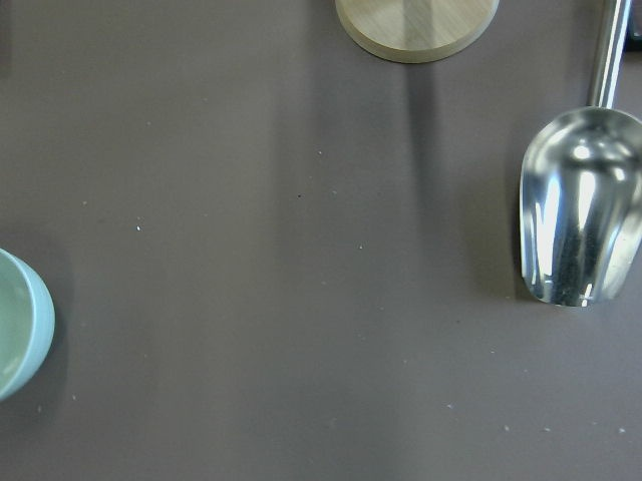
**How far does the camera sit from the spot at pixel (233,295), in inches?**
Its depth is about 15.5in.

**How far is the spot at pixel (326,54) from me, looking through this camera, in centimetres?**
Approximately 43.0cm.

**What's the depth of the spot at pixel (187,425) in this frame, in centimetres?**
Roughly 37.6cm from the viewpoint.

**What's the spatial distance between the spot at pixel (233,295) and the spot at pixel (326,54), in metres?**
I get 0.236m.

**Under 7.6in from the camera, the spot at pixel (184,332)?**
No

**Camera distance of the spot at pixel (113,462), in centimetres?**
The spot at pixel (113,462) sits about 37.8cm away.

